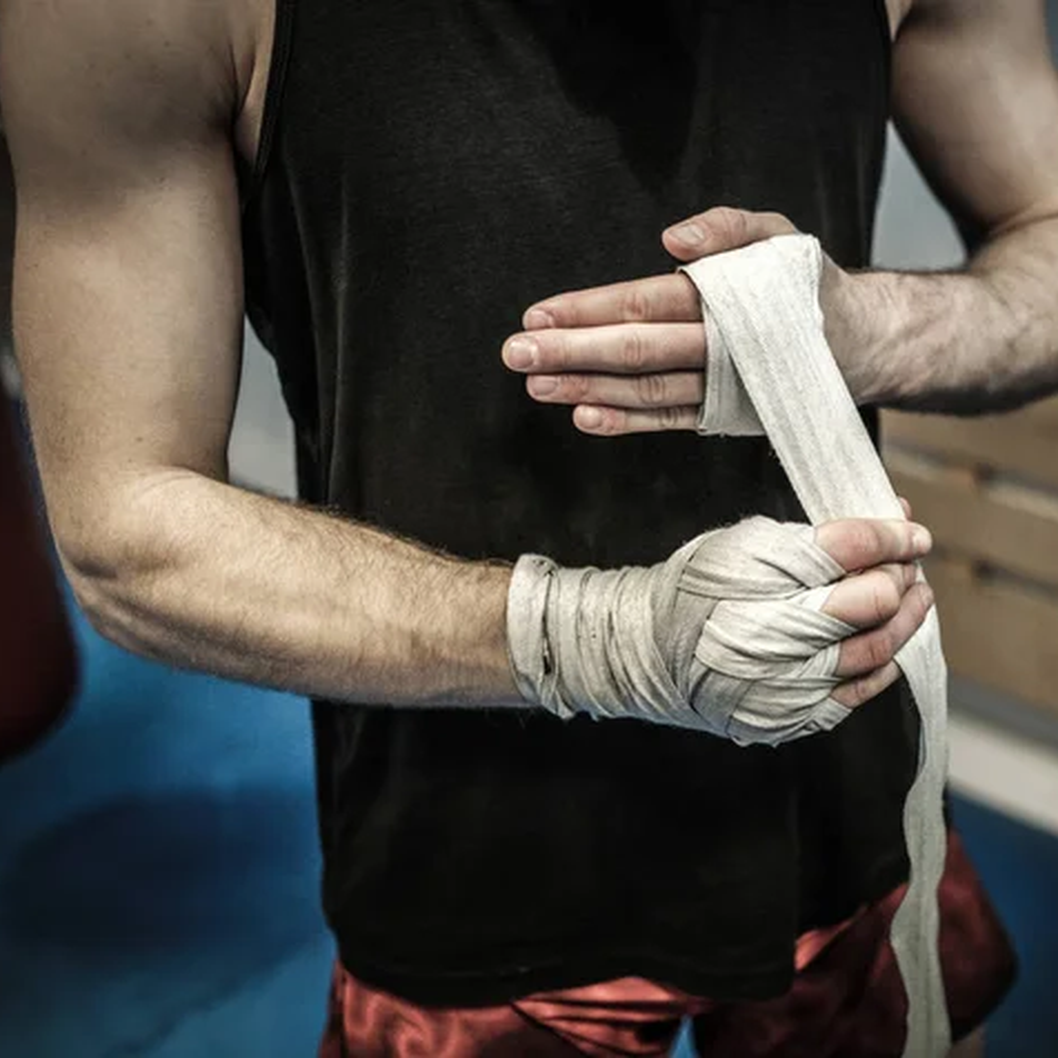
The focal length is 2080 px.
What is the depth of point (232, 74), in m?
0.912
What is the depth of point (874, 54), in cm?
103.8
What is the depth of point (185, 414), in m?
0.946
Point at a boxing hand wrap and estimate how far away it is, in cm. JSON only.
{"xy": [687, 636], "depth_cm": 90.3}
